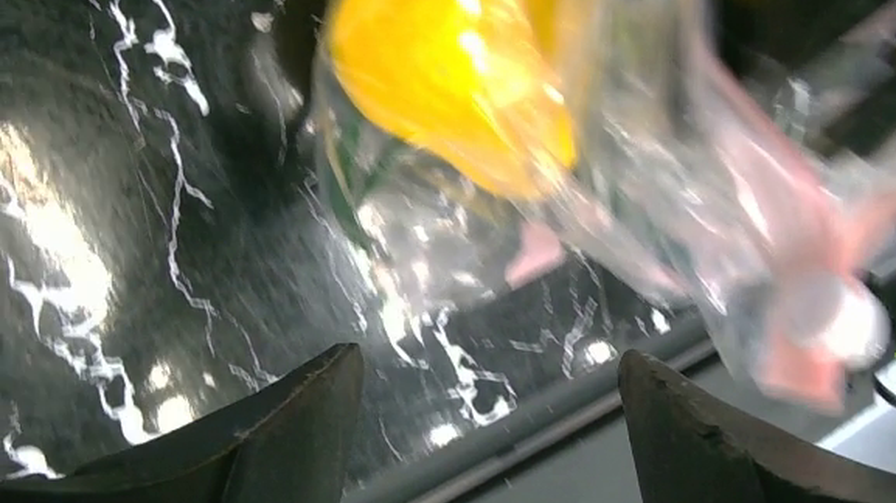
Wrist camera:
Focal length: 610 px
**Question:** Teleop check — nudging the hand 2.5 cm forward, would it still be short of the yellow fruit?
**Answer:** yes

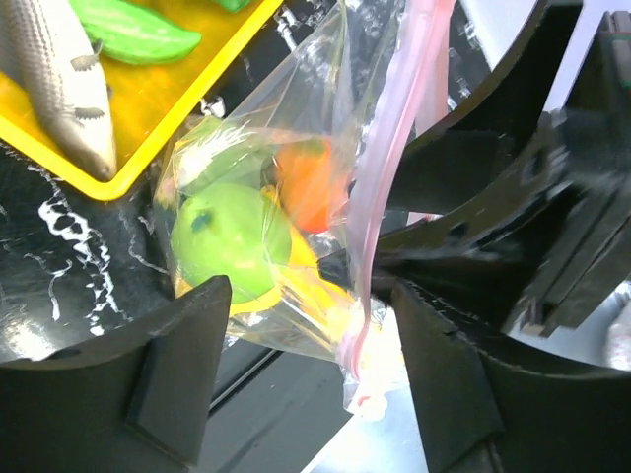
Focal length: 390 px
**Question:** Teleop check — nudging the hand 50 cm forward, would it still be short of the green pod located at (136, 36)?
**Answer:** no

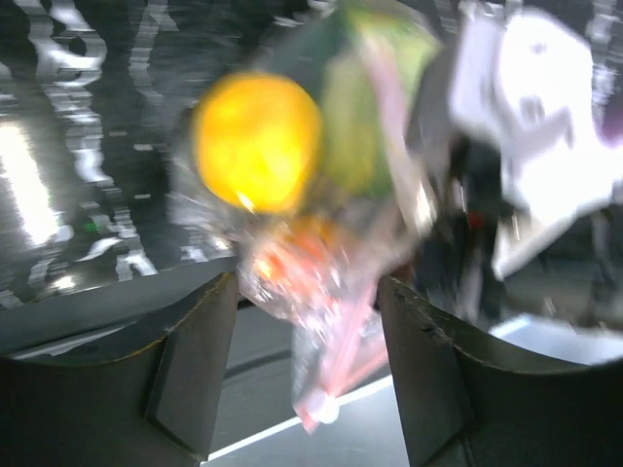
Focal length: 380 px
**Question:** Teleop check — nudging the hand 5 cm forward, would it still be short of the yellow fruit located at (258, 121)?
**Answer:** yes

